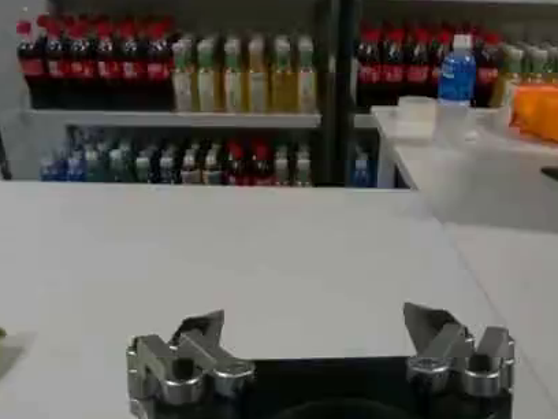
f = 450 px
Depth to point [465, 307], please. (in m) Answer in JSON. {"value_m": 0.42}
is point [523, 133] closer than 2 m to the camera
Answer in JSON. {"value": true}
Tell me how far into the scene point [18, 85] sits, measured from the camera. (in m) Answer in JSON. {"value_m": 1.41}
